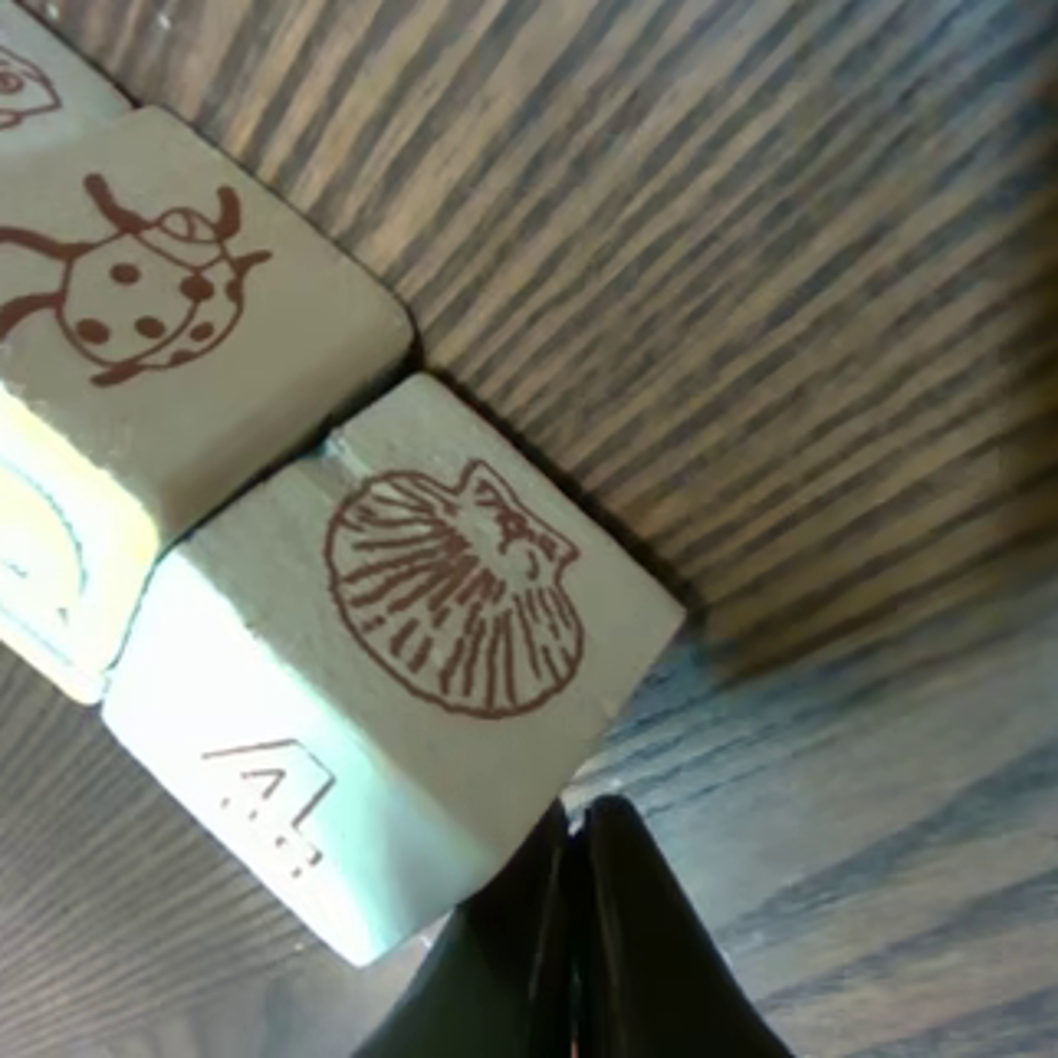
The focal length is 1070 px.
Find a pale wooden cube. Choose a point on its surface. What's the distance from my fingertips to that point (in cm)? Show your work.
Where the fingertips would meet: pixel (566, 853), depth ≈ 9.5 cm
Pale wooden cube: pixel (405, 629), depth ≈ 7.8 cm
Ahead = object depth − fingertip depth = 7.8 − 9.5 = -1.7 cm
Right of the fingertips ≈ -1.2 cm
Down from the fingertips ≈ -2.3 cm
Distance = √(ahead² + right² + down²) = √((-1.7)² + (-1.2)² + (-2.3)²) = 3.1 cm
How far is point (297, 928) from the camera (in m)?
0.165
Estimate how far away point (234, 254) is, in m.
0.085
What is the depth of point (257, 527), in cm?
7.7
